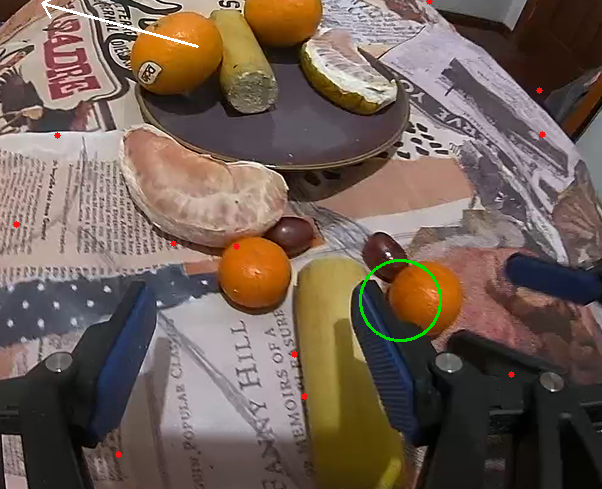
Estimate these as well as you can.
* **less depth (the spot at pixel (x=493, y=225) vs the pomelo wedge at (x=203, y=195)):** the pomelo wedge at (x=203, y=195)
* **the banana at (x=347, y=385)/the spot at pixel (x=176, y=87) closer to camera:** the banana at (x=347, y=385)
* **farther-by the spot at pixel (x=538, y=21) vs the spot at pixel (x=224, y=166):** 54.9 inches
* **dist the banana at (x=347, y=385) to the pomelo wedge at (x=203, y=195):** 4.3 inches
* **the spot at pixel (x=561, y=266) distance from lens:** 6.2 inches
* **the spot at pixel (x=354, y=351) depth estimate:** 5.7 inches
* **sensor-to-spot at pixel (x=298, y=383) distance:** 6.2 inches
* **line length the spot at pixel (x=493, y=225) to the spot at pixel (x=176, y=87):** 8.9 inches
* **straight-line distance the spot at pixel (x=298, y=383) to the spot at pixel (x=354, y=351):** 1.2 inches
